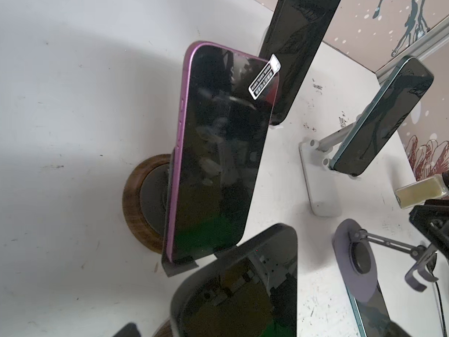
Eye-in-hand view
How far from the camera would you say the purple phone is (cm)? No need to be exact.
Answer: 16 cm
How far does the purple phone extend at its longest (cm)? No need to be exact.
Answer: 14 cm
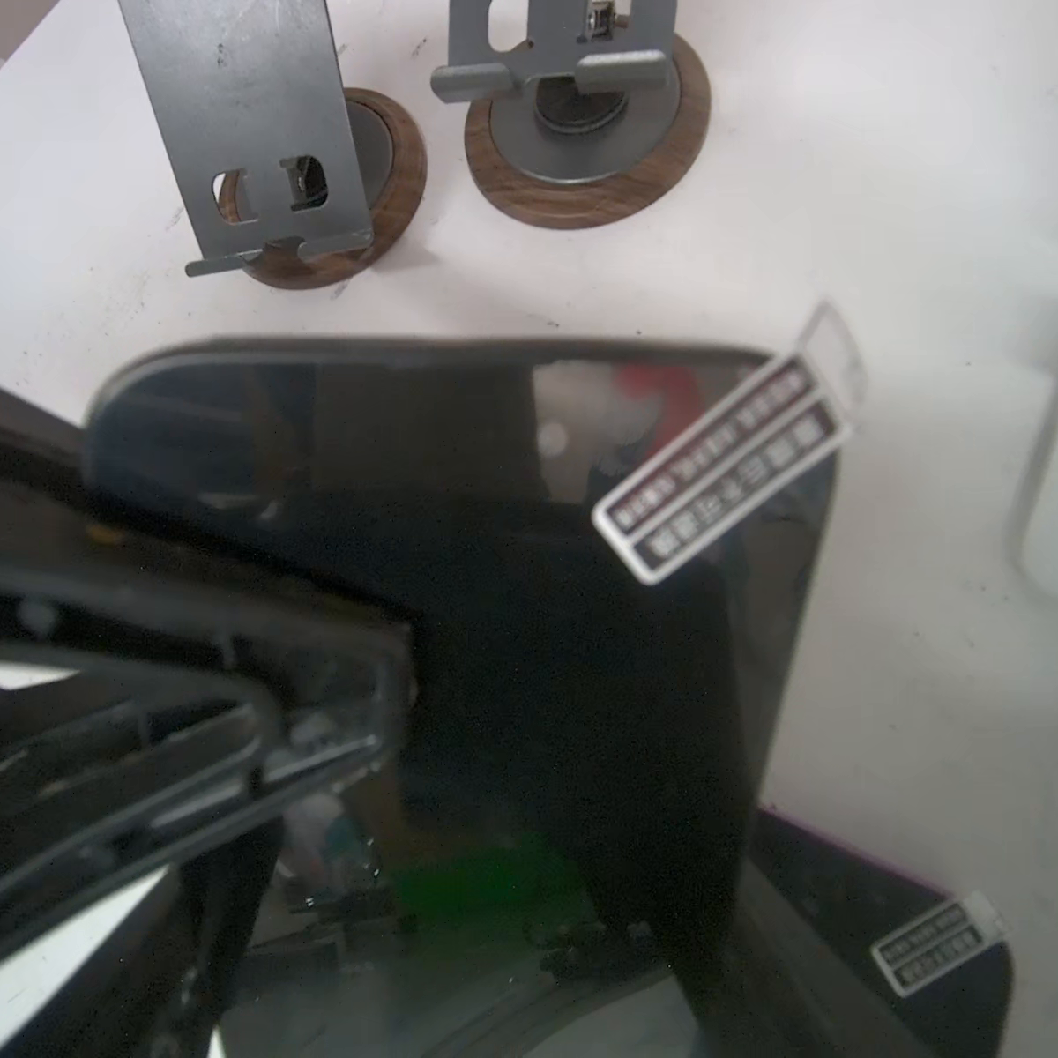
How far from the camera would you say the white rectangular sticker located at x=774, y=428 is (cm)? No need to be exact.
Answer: 6 cm
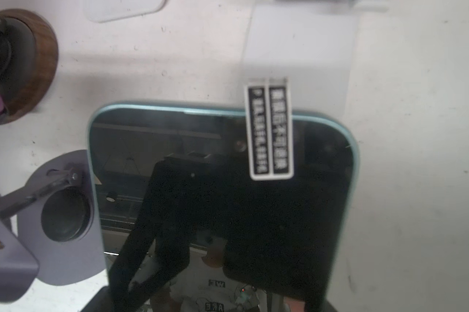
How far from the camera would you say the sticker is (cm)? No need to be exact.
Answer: 6 cm
